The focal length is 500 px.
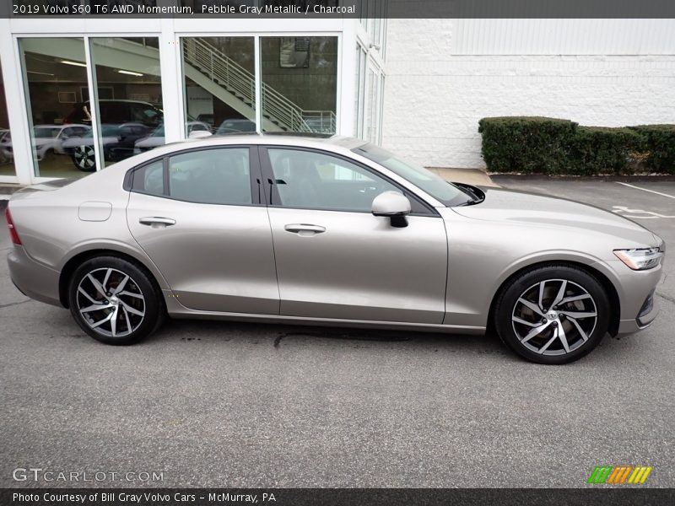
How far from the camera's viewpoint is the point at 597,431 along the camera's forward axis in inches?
107

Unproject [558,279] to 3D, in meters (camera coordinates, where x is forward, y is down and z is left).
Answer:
(3.29, 0.18, -1.46)

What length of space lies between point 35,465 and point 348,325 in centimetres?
201

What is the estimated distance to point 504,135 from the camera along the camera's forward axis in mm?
13648

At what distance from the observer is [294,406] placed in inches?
116

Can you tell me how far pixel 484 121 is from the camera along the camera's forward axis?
14273 millimetres

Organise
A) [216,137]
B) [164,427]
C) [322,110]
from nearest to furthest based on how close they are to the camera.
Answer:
[164,427]
[216,137]
[322,110]

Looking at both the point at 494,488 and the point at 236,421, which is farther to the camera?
the point at 236,421

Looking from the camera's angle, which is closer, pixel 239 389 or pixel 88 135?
pixel 239 389

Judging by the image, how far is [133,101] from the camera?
1013 cm

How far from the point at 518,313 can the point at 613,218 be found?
41.8 inches

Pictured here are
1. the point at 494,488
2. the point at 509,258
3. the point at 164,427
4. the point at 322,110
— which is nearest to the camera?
the point at 494,488

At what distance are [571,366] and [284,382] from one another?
1.97 m

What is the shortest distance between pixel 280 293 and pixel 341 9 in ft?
22.6

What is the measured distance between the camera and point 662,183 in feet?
43.4

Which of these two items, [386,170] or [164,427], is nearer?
[164,427]

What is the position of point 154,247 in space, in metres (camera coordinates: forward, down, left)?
(3.61, -0.04, 1.32)

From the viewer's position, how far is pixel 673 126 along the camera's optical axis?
536 inches

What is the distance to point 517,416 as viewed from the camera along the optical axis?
287 centimetres

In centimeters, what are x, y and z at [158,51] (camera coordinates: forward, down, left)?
(964, -391, 347)

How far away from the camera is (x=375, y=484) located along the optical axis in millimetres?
2324

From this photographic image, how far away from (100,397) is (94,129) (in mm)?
8901

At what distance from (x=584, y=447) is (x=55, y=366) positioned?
336 centimetres
